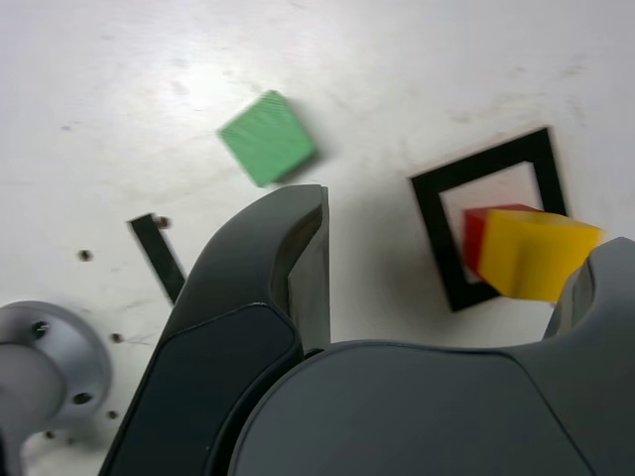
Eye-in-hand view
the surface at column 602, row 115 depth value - 25 cm
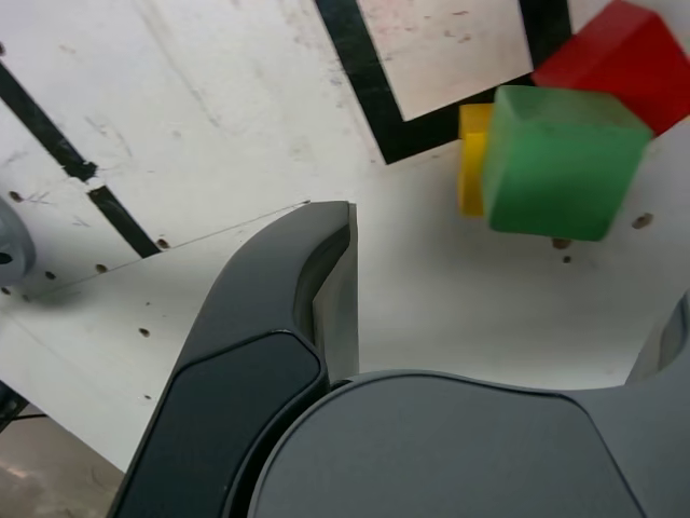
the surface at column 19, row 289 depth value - 35 cm
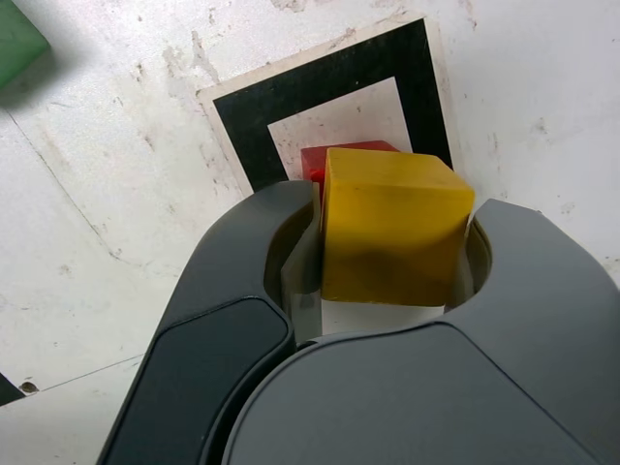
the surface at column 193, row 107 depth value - 17 cm
